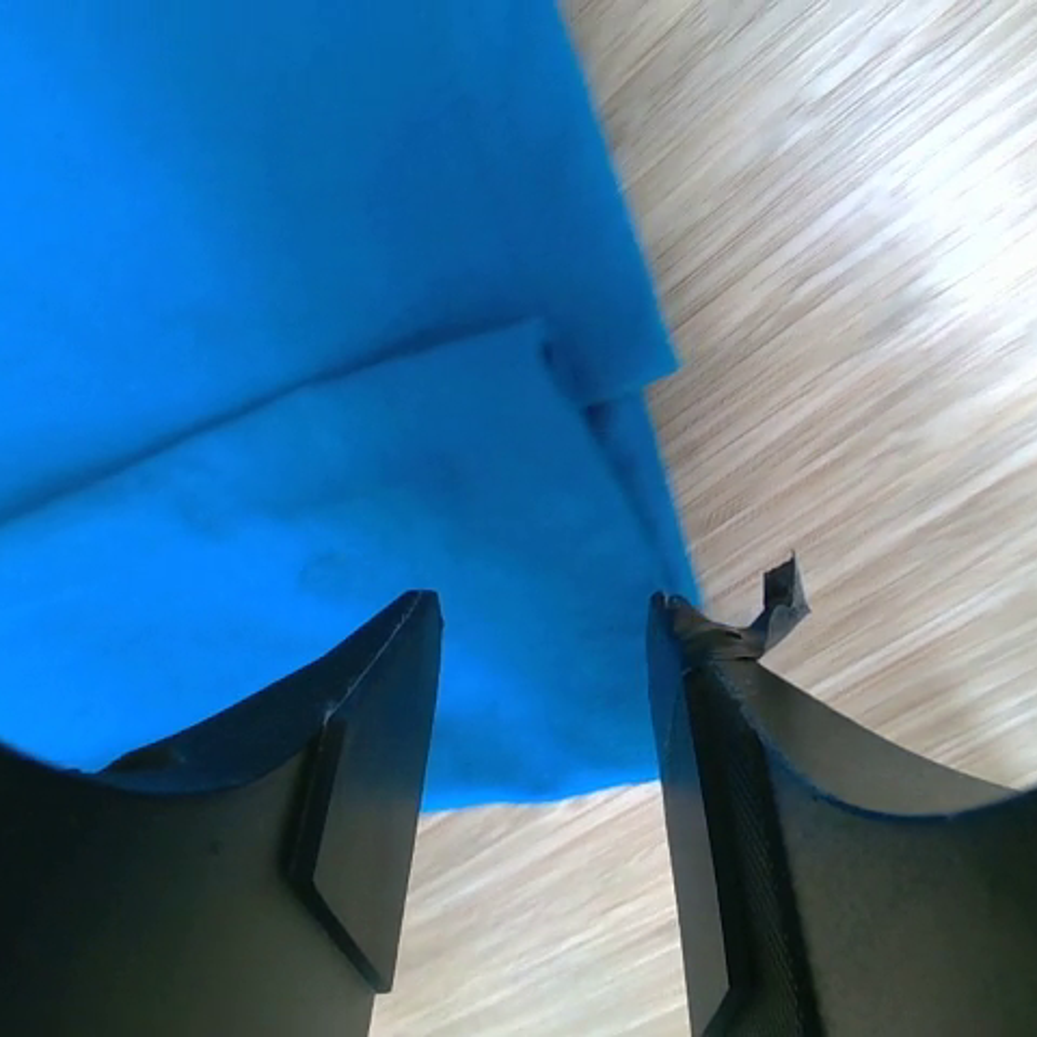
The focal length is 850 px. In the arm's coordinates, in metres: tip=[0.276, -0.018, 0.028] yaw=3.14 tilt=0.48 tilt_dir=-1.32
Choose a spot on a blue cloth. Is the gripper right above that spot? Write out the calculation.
Blue cloth: pixel (167, 227)
Spot straight below the gripper: (550, 586)
Gap right in the picture ≈ -0.064 m
Gap up in the picture ≈ 0.064 m
Picture right, in the arm's axes = (cos(yaw), sin(yaw)) = (cos(3.14), sin(3.14)) = (-1.000, 0.002)
Picture up, in the arm's axes = (-sin(yaw), cos(yaw)) = (-0.002, -1.000)
Move = gap right × picture right + gap up × picture up = -0.064 × (-1.000, 0.002) + 0.064 × (-0.002, -1.000) = (0.064, -0.064) m
Target = tip + move = (0.276, -0.018) + (0.064, -0.064) = (0.340, -0.082) m
Length of the move = √(0.064² + (-0.064)²) = 0.091 m
Lined up (within 0.02 m)? 0.091 ≥ 0.02, so no
